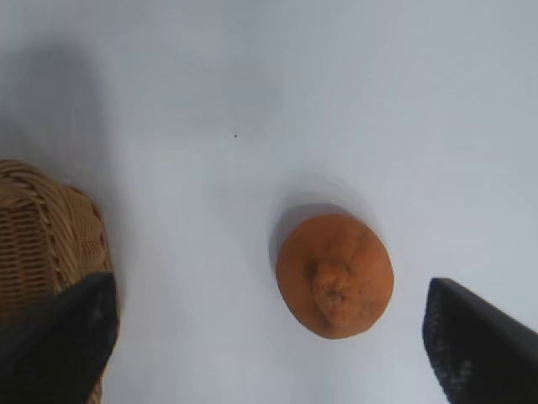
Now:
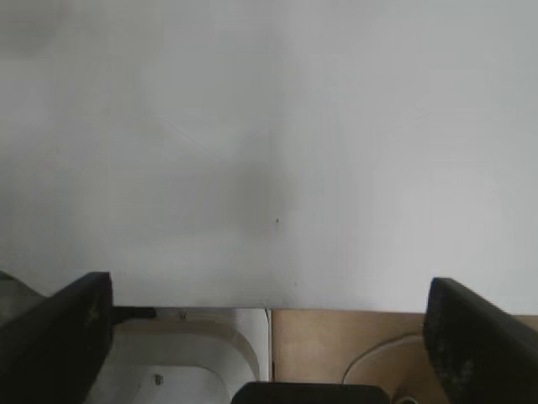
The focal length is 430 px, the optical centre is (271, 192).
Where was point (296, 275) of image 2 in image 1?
out of view
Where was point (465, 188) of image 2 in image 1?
out of view
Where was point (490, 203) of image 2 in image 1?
out of view
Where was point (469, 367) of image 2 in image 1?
on the gripper
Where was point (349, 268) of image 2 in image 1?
out of view
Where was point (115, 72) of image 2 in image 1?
out of view
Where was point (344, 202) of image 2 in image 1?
out of view
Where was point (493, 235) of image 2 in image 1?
out of view
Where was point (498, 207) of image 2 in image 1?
out of view
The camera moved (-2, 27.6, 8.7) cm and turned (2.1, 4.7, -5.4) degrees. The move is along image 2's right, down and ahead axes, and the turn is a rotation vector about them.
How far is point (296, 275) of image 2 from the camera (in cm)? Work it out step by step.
Same point in image 1: out of view, so can't triangulate
Depth ≈ 30.0 cm
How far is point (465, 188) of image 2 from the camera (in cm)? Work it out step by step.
Same point in image 1: out of view, so can't triangulate
Depth ≈ 28.2 cm
